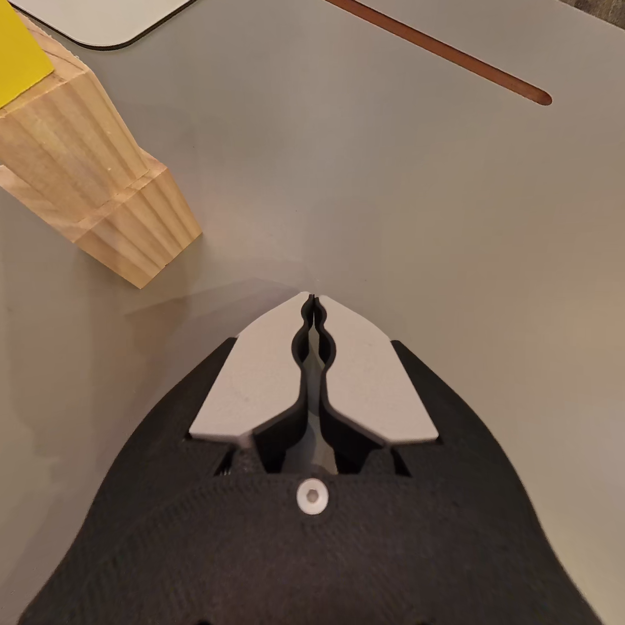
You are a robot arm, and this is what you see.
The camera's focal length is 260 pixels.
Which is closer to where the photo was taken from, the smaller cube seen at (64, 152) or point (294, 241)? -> The smaller cube seen at (64, 152).
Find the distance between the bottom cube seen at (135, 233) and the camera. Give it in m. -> About 0.126 meters.
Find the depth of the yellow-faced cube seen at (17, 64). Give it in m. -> About 0.072 meters.
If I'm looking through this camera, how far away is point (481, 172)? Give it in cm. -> About 20.4 centimeters.
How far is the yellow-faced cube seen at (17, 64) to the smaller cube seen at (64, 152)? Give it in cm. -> About 2.2 centimeters.
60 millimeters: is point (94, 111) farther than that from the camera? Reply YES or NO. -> YES.
